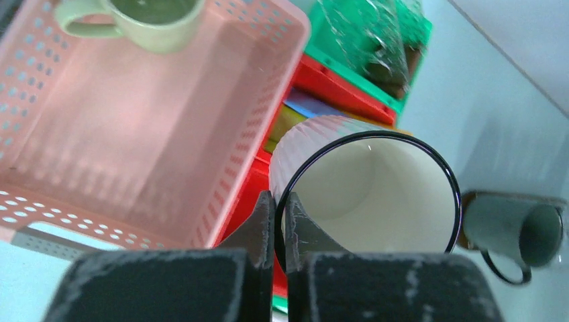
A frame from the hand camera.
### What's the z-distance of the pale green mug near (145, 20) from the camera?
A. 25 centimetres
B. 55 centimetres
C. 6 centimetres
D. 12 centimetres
A

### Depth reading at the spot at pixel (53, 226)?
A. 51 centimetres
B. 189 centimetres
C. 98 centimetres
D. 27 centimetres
D

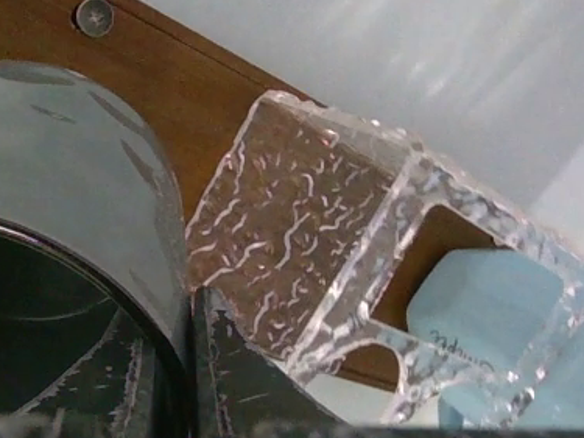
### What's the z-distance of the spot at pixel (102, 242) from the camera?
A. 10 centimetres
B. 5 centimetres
A

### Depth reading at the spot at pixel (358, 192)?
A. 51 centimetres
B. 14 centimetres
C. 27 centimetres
C

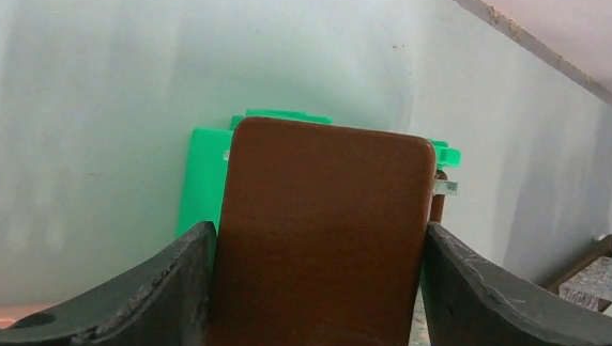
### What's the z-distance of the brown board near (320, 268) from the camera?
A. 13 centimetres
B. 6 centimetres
A

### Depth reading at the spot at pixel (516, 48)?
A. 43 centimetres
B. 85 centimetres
A

